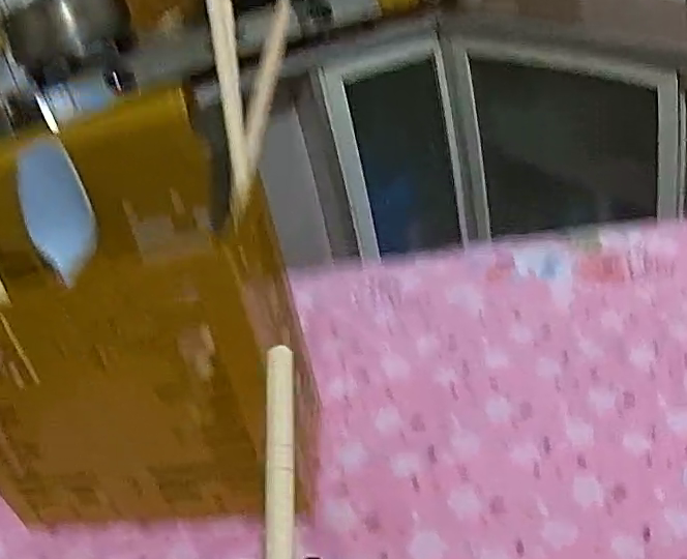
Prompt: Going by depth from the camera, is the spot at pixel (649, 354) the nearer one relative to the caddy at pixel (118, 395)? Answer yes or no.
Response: No.

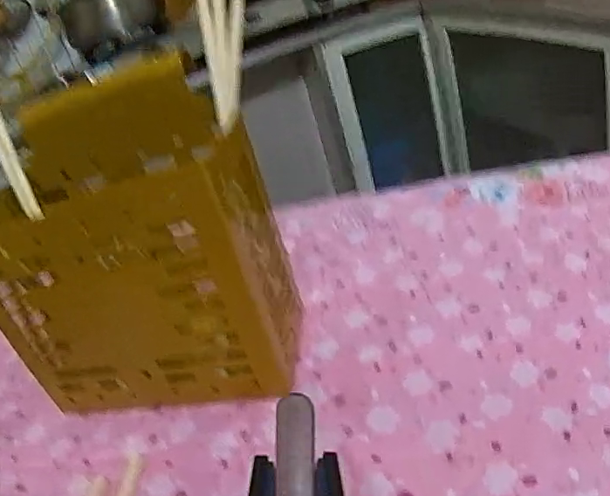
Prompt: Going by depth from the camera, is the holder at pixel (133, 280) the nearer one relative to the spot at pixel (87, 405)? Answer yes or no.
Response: Yes.

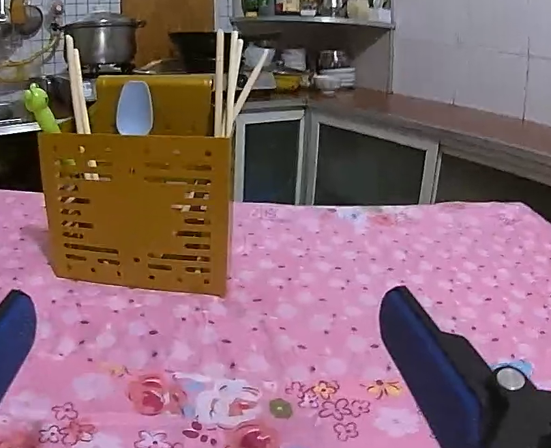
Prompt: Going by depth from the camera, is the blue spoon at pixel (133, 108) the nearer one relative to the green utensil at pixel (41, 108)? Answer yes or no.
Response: No.

